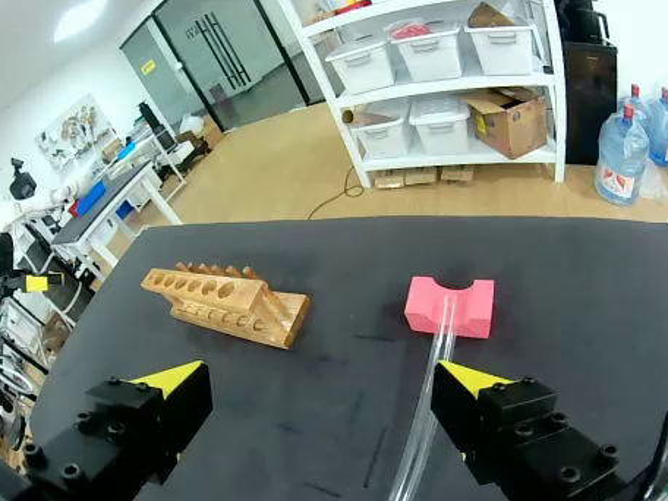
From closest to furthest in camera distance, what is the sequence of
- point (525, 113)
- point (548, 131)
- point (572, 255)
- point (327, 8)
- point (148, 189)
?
point (572, 255) < point (525, 113) < point (548, 131) < point (327, 8) < point (148, 189)

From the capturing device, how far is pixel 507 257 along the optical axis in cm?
31.1

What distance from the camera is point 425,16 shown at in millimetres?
1281

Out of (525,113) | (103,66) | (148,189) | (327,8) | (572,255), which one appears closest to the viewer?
(572,255)

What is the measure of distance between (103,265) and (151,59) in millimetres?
3105

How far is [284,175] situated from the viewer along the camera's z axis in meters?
2.375

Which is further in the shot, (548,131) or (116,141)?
(116,141)

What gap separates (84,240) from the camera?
1.252 meters

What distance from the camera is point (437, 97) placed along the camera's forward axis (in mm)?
1461

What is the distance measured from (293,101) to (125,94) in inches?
111.99

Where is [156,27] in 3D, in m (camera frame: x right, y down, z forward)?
(-2.414, -3.083, 2.876)

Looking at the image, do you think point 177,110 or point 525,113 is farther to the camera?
point 177,110

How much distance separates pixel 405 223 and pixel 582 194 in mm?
1405

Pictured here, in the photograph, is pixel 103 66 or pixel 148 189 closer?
pixel 148 189

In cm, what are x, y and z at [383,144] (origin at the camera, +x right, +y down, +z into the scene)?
(26.4, -57.3, 158.8)

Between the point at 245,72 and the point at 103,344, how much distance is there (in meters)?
3.740

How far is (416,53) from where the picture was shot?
110.3 centimetres

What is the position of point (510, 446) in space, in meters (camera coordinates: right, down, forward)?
(0.042, 0.046, 0.053)

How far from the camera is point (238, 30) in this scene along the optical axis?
281.2 cm

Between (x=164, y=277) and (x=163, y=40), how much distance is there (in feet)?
14.679

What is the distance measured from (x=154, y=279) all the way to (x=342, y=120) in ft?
4.513

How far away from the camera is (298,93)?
3341 millimetres

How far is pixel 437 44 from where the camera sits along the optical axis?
40.74 inches
